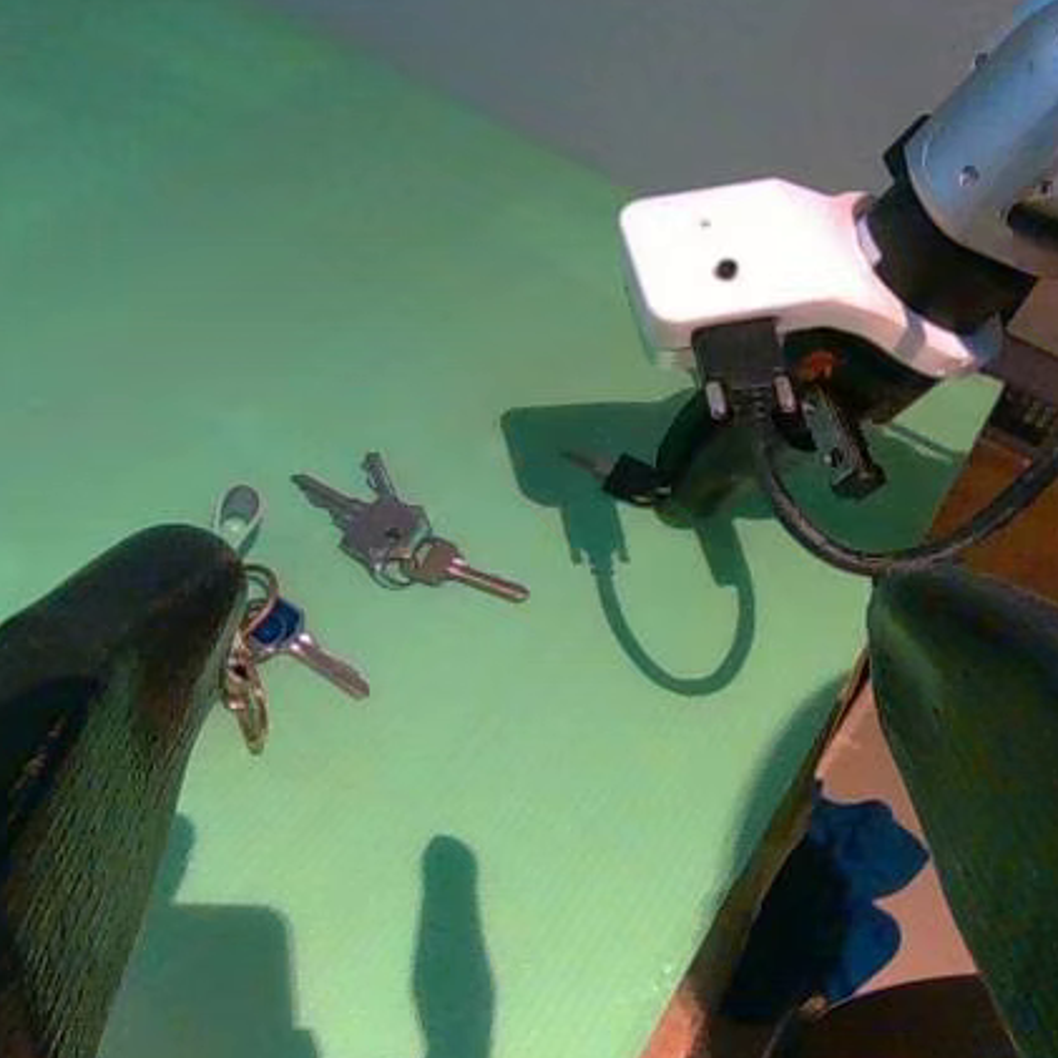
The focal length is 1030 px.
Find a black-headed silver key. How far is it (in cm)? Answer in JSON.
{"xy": [436, 564], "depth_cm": 33.4}
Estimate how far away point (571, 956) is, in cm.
26.6
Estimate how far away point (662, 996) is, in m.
0.27
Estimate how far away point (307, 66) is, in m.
0.55
